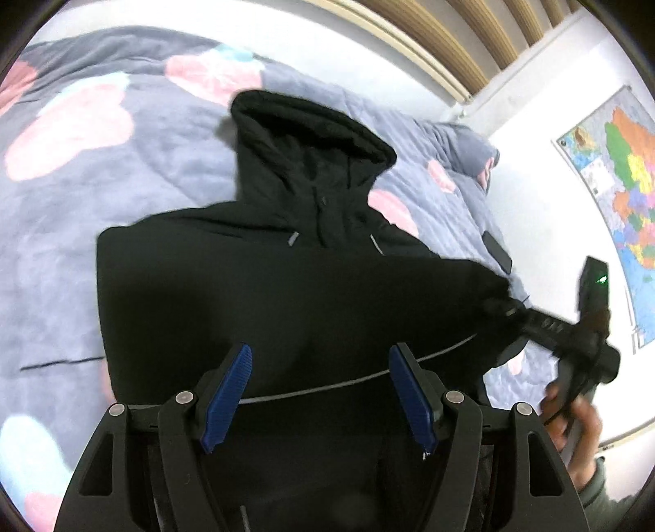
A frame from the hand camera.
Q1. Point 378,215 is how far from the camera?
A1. 0.393 metres

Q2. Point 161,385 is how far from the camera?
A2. 0.150 metres

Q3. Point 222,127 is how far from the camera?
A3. 0.326 metres

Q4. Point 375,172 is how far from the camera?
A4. 0.405 metres

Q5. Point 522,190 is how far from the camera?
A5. 0.711 metres

